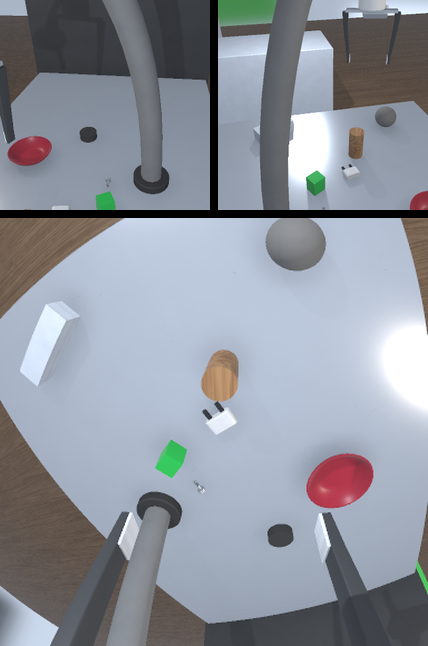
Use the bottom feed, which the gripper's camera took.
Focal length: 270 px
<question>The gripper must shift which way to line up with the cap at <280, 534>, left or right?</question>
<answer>Right.</answer>
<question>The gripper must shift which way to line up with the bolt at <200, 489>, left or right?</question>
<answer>Left.</answer>
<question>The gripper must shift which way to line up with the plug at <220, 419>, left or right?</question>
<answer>Left.</answer>
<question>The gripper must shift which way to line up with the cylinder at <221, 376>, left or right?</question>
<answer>Left.</answer>
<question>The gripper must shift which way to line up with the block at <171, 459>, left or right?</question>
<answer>Left.</answer>
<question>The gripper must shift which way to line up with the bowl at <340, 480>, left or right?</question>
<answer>Right.</answer>
